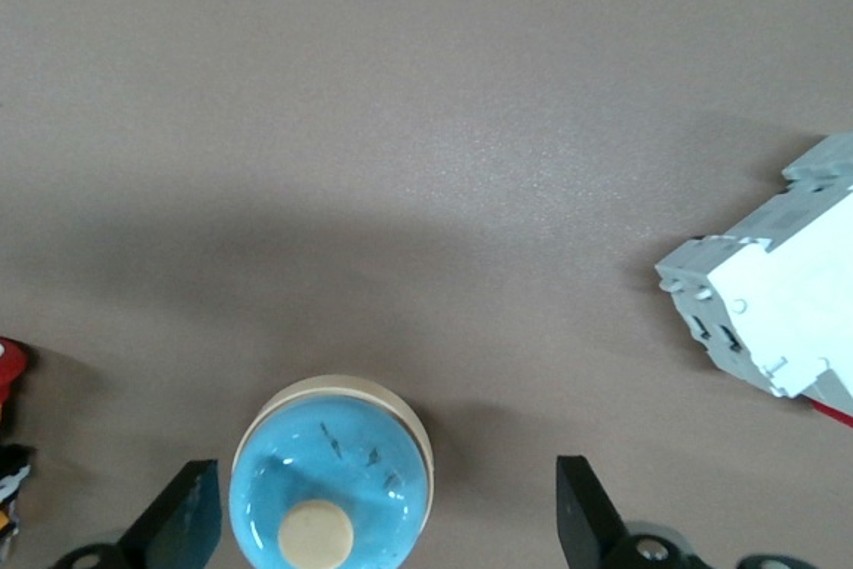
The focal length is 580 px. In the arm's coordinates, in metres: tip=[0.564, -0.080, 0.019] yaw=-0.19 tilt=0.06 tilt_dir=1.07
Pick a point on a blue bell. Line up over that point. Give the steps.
Blue bell: pixel (330, 488)
Spot straight below the gripper: (387, 468)
Offset right in the picture ≈ -0.015 m
Offset up in the picture ≈ -0.002 m
Picture right, in the arm's axes = (cos(yaw), sin(yaw)) = (cos(-0.19), sin(-0.19)) = (0.982, -0.189)
Picture up, in the arm's axes = (-sin(yaw), cos(yaw)) = (0.189, 0.982)
Move = offset right × picture right + offset up × picture up = -0.015 × (0.982, -0.189) + (-0.002) × (0.189, 0.982) = (-0.015, 0.001) m
Target = tip + move = (0.564, -0.080) + (-0.015, 0.001) = (0.549, -0.079) m
Length of the move = √((-0.015)² + 0.001²) = 0.015 m
Lined up before moving (within 0.02 m)? 0.015 < 0.02, so yes
